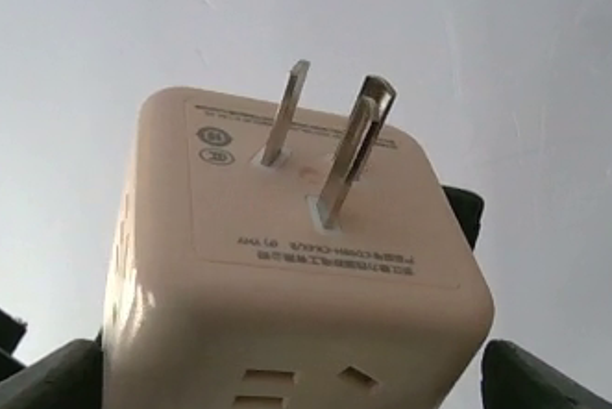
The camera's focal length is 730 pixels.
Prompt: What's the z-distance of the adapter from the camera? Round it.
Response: Its depth is about 4 inches.

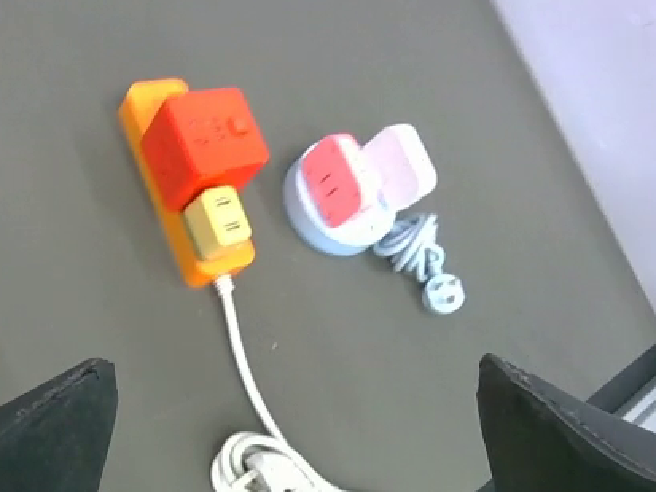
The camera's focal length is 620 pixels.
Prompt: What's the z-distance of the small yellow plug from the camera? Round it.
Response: Its depth is about 16 inches.

